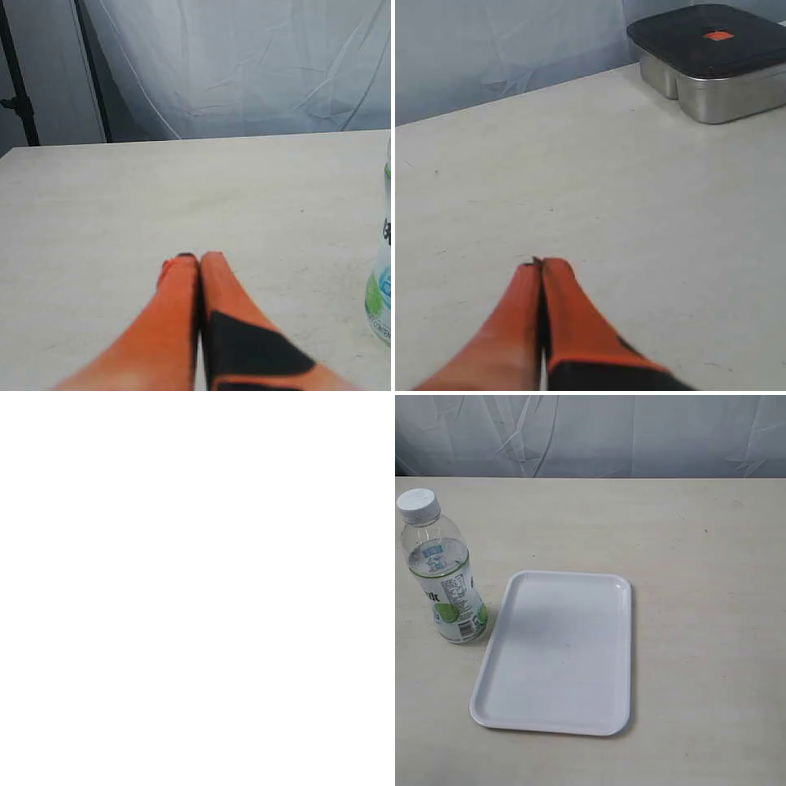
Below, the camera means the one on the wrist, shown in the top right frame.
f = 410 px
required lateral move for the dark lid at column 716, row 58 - right
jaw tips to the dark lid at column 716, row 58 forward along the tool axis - 37.2 cm
